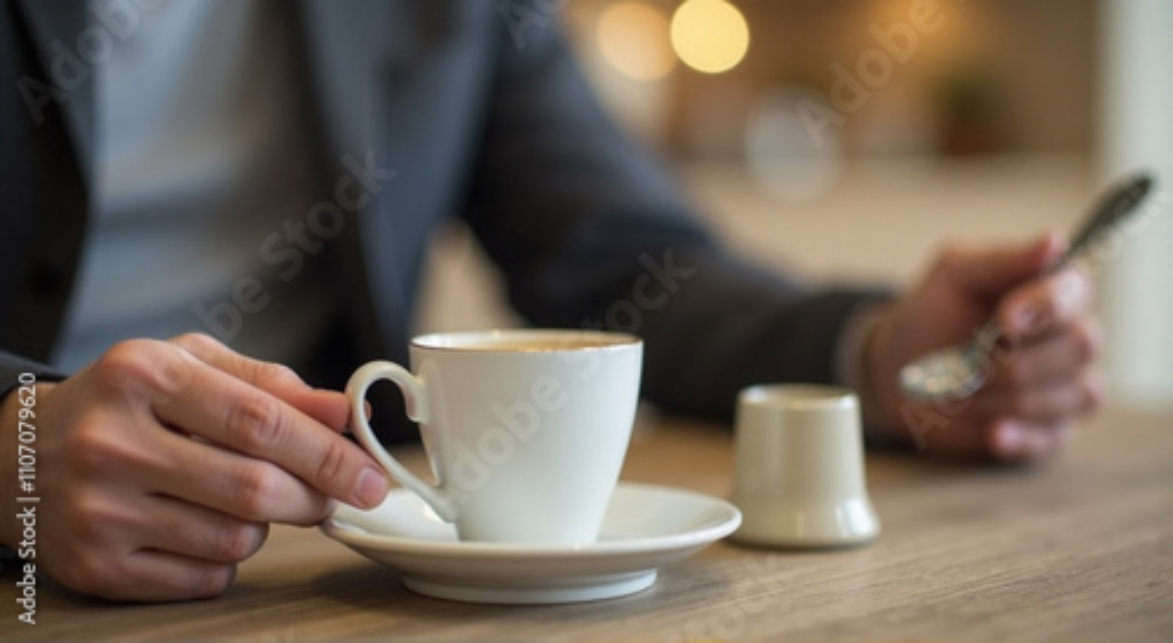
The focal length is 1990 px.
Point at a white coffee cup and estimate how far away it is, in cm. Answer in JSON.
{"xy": [514, 428], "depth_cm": 67.5}
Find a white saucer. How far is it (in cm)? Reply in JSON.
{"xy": [538, 569], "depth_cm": 64.3}
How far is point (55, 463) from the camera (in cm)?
66.1
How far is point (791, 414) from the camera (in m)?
0.778
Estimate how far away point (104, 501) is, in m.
0.652
